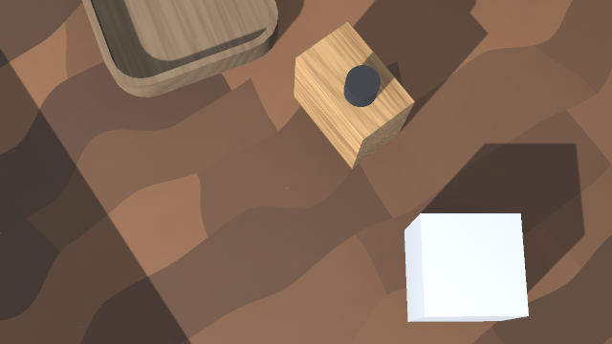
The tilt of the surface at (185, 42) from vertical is 90 deg.
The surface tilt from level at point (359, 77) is 0 deg.
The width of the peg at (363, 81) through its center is 19 mm.
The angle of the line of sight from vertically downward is 14 deg.
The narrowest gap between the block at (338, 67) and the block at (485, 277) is 51 mm.
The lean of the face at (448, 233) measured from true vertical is 90 deg.
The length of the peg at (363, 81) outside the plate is 16 mm.
